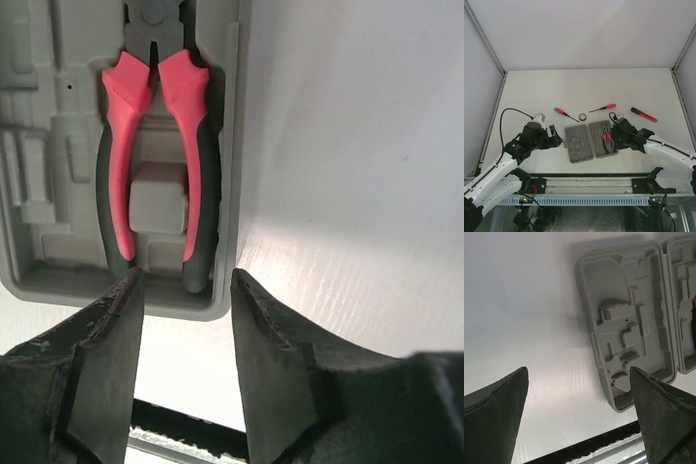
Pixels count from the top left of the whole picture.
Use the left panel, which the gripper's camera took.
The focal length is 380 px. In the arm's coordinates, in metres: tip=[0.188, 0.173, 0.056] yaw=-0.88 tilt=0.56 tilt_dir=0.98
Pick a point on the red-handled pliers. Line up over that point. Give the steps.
Red-handled pliers: at (196, 118)
Spot straight below the gripper: (195, 252)
Offset right in the image ≈ 0.000 m
Offset up in the image ≈ 0.057 m
Image right, in the arm's axes = (cos(yaw), sin(yaw)) = (cos(-0.88), sin(-0.88)) = (0.637, -0.771)
Image up, in the arm's axes = (-sin(yaw), cos(yaw)) = (0.771, 0.637)
Move = offset right * image right + offset up * image up = 0.000 * (0.637, -0.771) + 0.057 * (0.771, 0.637) = (0.044, 0.036) m
Goal = tip + move = (0.188, 0.173) + (0.044, 0.036) = (0.232, 0.209) m
Length of the move = sqrt(0.044^2 + 0.036^2) = 0.057 m
Lined up before moving (within 0.02 m)? 0.057 >= 0.02, so no
